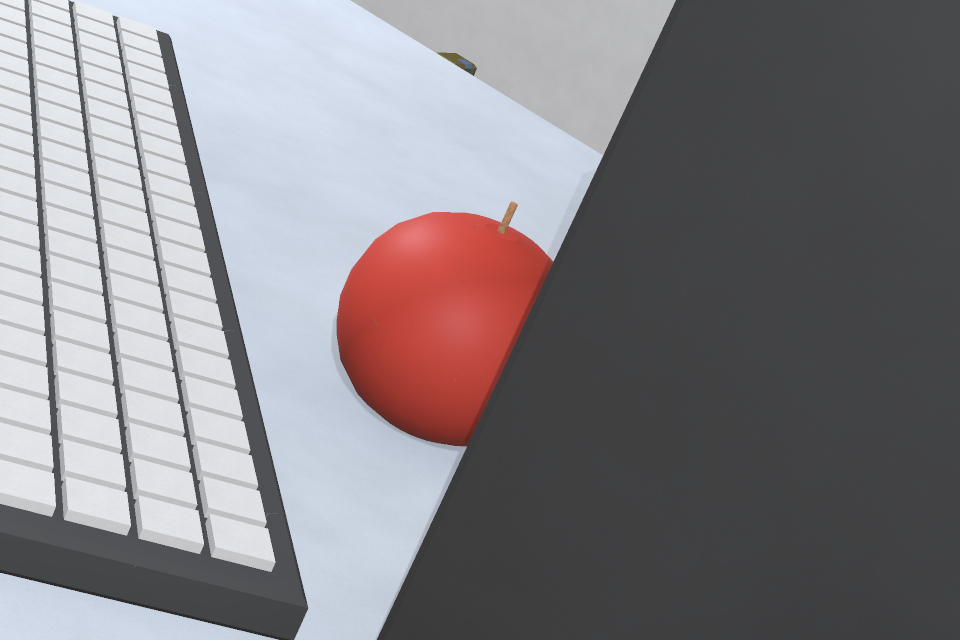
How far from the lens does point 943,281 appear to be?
0.454 metres

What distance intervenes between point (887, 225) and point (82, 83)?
434 millimetres

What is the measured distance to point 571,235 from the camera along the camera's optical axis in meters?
0.489

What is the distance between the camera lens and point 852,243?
18.11 inches

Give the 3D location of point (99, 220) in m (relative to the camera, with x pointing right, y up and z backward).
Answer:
(-0.123, 0.032, -0.702)

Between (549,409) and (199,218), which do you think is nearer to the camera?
(549,409)

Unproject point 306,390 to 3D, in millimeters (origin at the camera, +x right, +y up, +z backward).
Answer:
(-55, -22, -686)

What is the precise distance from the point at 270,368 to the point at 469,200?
0.842 ft

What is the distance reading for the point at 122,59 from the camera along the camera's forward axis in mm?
861

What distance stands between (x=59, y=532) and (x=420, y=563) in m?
0.087

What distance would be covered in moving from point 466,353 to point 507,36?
3.610 m

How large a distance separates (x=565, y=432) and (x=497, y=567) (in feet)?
0.125

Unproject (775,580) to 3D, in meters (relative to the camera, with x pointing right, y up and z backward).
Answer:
(0.065, -0.058, -0.480)

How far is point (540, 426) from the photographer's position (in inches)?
19.54

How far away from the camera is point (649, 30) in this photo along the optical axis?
4084 millimetres

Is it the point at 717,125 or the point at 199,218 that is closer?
the point at 717,125

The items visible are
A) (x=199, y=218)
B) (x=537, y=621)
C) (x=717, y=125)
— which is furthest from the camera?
(x=199, y=218)

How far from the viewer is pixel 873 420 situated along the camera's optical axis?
465 millimetres

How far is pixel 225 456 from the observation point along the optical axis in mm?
584

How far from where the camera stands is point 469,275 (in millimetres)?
653

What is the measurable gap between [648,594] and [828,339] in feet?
0.243

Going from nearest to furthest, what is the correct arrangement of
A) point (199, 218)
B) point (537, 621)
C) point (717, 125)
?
point (717, 125) < point (537, 621) < point (199, 218)
